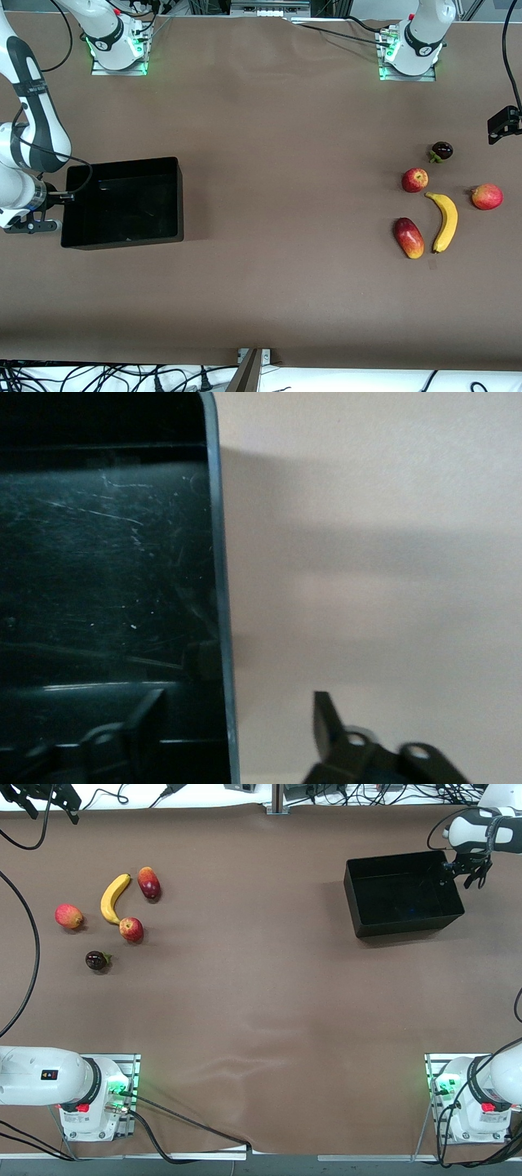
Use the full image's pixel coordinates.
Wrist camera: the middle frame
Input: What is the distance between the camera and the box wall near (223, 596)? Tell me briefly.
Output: The camera is 11.6 cm from the box wall near (223, 596).
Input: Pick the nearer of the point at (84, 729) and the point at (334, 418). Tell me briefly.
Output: The point at (334, 418) is closer to the camera.
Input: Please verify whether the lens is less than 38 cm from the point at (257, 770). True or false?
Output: True.
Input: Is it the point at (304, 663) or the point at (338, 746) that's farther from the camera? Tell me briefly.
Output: It's the point at (304, 663).
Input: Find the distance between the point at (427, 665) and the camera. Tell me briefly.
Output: The point at (427, 665) sits about 24.3 cm away.
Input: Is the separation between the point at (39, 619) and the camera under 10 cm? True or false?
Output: False.
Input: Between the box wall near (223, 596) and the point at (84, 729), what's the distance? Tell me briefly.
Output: roughly 22.4 cm
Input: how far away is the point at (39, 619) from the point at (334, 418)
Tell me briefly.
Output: Approximately 23.9 cm.
